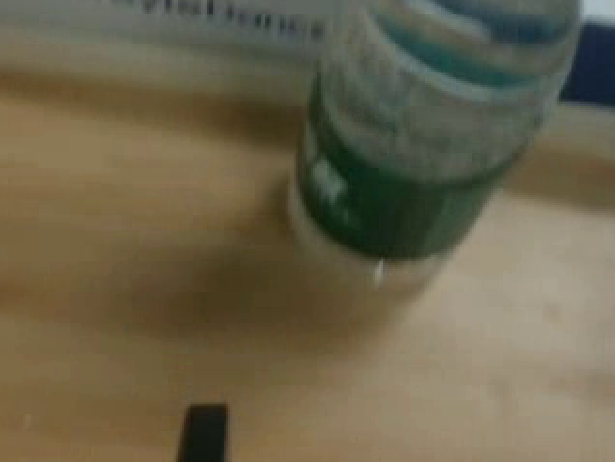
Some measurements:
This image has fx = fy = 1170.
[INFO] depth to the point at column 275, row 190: 0.40 m
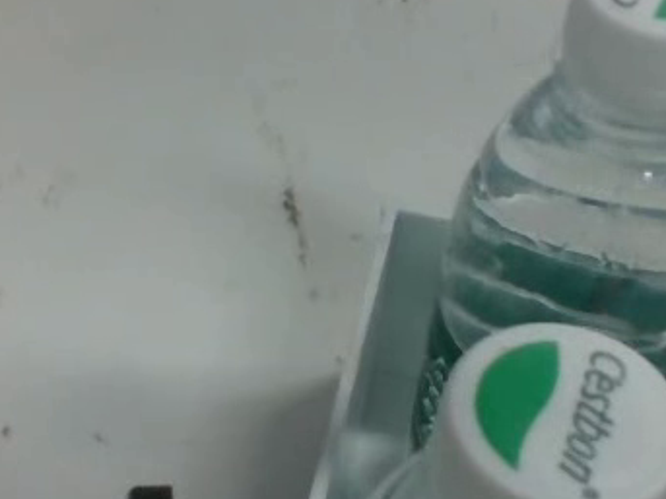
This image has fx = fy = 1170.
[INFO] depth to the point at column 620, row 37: 0.22 m
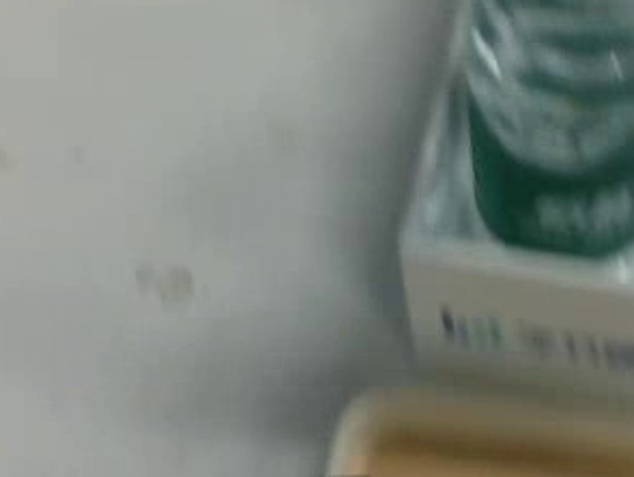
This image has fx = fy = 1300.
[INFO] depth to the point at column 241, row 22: 0.50 m
